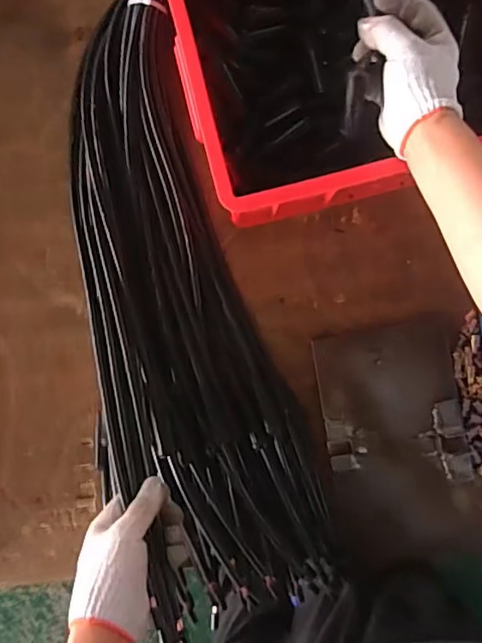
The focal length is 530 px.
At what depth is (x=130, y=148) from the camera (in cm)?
65.2

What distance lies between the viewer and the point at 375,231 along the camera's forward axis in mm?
685

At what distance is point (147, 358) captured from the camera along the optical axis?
0.638 meters

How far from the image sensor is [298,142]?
62.7cm

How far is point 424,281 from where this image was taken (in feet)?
2.223

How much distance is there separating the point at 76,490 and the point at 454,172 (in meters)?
0.579

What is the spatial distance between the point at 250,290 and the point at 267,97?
0.238m

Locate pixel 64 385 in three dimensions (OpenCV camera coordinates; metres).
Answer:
(-0.227, 0.081, 0.701)

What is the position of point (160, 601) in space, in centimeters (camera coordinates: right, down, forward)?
(-7.6, 26.8, 53.3)

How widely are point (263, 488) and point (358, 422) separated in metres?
0.144

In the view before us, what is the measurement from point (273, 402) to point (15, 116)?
19.25 inches

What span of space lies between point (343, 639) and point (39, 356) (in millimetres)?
494

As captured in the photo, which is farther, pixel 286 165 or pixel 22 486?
pixel 22 486

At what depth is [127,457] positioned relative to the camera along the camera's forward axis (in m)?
0.578

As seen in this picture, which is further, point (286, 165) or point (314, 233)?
point (314, 233)

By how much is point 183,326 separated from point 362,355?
0.231 meters

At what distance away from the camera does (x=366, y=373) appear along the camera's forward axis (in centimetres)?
67.9

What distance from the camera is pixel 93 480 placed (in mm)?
697

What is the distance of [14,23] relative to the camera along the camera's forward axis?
683 millimetres

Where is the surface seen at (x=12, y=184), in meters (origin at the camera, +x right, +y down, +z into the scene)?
(-0.292, -0.178, 0.681)
